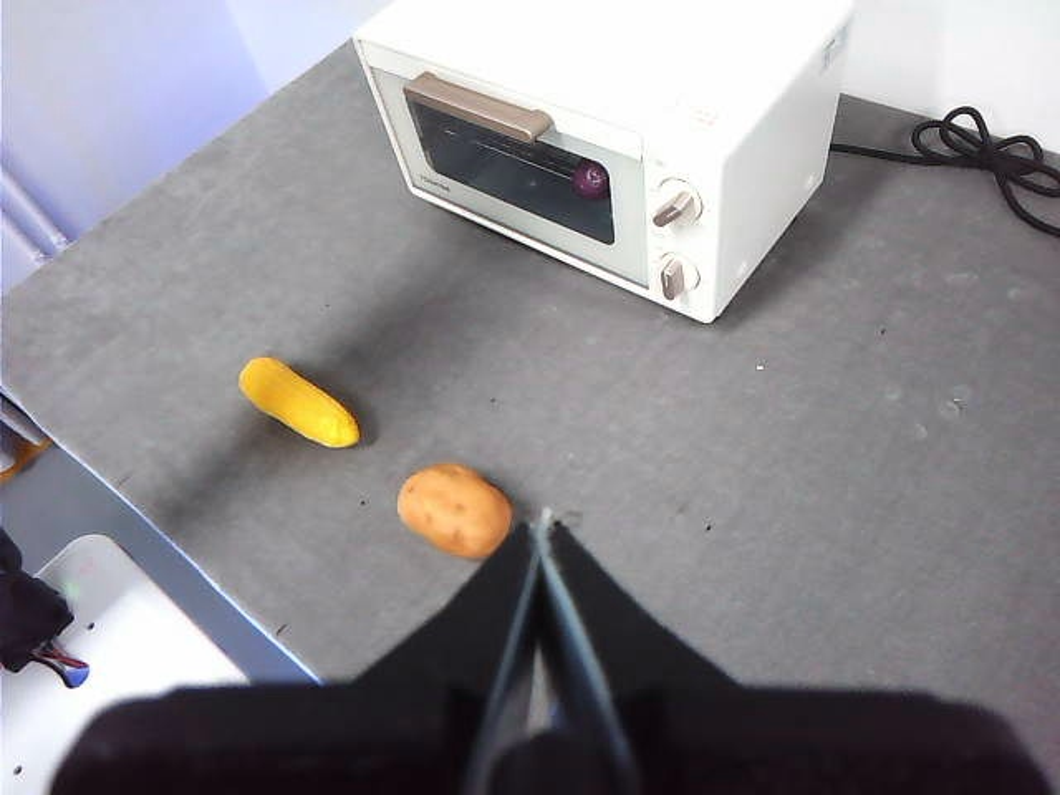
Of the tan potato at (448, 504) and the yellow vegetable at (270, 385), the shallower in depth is the tan potato.
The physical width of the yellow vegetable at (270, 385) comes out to 4 centimeters.
